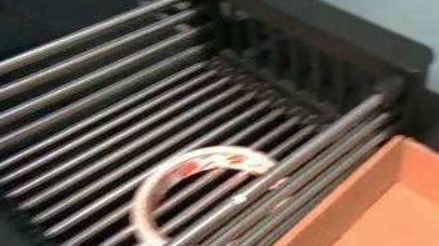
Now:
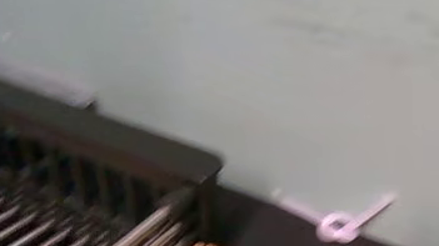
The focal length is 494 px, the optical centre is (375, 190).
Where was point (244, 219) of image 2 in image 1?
[435, 119]
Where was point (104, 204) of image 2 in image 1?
[315, 88]
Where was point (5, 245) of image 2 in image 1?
[232, 117]
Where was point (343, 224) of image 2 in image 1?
out of view
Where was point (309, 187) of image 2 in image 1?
out of view
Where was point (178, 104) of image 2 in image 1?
out of view
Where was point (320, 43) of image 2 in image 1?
out of view
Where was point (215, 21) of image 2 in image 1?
out of view
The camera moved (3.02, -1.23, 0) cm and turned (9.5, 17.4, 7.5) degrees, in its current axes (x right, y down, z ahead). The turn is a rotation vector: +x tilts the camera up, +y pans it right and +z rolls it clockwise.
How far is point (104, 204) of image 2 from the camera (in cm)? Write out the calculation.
Same point in image 1: (315, 88)
Lens distortion: small
Without the rotation = (315, 88) rotated by (-9.5, -17.4, -7.5) degrees = (146, 186)
Parallax in x = 146 - 104 = 42 px
Pixels from centre = 146 - 375 = -229 px
Depth = (focal length * move right - pixels from centre * move ahead) / parallax = (494 * 3.02 - (-229) * 0) / 42 = (1491.88 - 0) / 42 = 1491.88 / 42 = 35.5 cm
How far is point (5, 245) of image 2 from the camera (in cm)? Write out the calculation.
Same point in image 1: (232, 117)
Lens distortion: too large to triangulate
Depth by eye: about 33.7 cm
